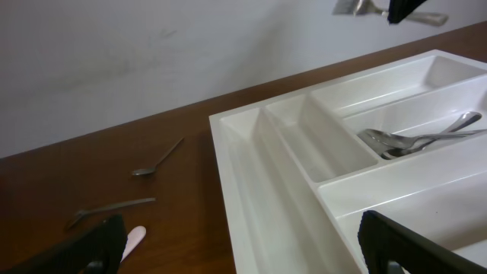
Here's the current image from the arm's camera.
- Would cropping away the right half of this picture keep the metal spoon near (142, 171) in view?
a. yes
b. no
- a. yes
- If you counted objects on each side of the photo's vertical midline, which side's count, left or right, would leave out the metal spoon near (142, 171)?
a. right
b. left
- a. right
